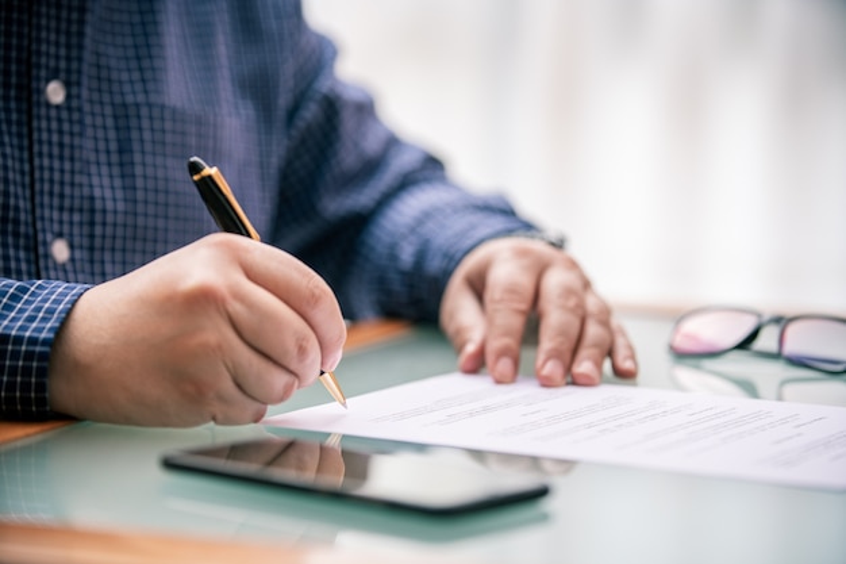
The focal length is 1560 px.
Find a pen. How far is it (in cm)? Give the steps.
Position in the image: (237, 225)
Edges: (193, 157), (345, 406)
Span in the image = √((345 - 193)² + (406 - 157)²) = 292 px
True span ≈ 13.3 cm
Depth = focal length × true span / span in the image = 1560 × 13.3 / 292 = 71.1 cm
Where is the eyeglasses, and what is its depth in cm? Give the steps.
Position in the image: (746, 327)
Edges: (673, 327), (845, 344)
Span in the image = √((845 - 673)² + (344 - 327)²) = 173 px
True span ≈ 10.0 cm
Depth = focal length × true span / span in the image = 1560 × 10.0 / 173 = 90.2 cm
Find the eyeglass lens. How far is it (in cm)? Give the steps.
Position in the image: (712, 332)
Edges: (670, 341), (760, 319)
Span in the image = √((760 - 670)² + (341 - 319)²) = 93 px
True span ≈ 5.4 cm
Depth = focal length × true span / span in the image = 1560 × 5.4 / 93 = 90.6 cm
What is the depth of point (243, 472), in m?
0.596
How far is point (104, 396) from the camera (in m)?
0.678
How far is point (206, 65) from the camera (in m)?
1.048
